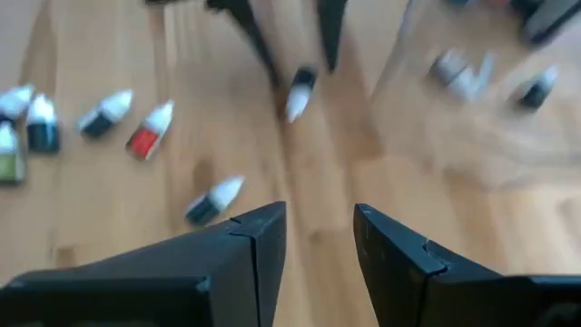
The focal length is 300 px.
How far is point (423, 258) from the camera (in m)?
0.065
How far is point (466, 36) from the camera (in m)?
0.292
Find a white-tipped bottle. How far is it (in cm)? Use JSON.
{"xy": [209, 205], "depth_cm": 21.4}
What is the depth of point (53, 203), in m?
0.224
